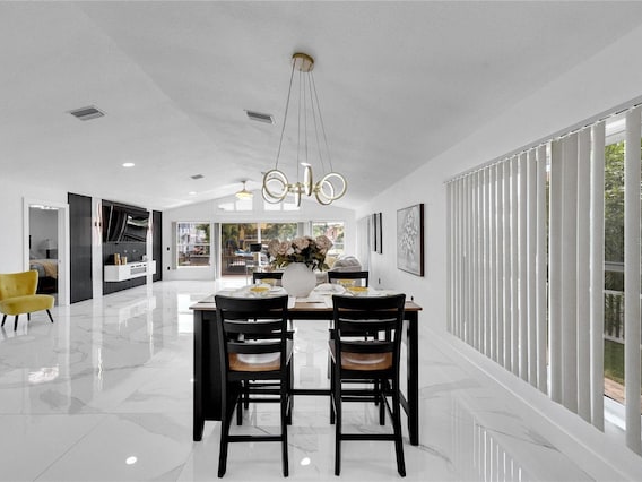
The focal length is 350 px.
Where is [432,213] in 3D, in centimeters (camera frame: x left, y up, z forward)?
(-134, 33, 428)

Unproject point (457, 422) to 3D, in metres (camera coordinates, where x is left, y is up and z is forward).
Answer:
(-0.96, -1.27, 2.50)

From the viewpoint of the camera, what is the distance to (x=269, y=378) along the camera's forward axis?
2033 millimetres

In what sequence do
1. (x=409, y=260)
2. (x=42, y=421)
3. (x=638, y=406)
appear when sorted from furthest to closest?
(x=409, y=260), (x=42, y=421), (x=638, y=406)

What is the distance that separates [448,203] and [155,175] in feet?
18.3

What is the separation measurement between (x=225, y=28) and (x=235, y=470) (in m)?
2.70

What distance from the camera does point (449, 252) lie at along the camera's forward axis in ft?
12.4

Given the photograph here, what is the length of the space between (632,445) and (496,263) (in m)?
1.36

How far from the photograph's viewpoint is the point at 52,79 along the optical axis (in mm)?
3043

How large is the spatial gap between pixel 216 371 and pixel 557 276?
222 centimetres

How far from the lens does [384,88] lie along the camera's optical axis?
266 centimetres

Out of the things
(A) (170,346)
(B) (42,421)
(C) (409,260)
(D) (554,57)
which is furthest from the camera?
(C) (409,260)

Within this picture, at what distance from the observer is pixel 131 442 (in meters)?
2.23

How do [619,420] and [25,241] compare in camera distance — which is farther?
[25,241]

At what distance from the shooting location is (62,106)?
3.56m

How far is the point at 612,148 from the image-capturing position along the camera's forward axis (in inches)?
81.3

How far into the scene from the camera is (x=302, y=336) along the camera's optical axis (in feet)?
15.2

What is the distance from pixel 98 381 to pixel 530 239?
146 inches

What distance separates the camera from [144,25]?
2.45 m

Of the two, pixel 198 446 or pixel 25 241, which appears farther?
pixel 25 241

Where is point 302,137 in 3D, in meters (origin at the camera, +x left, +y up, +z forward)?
(0.24, 1.32, 4.51)

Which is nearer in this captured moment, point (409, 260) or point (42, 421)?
point (42, 421)

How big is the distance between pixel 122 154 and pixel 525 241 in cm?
543
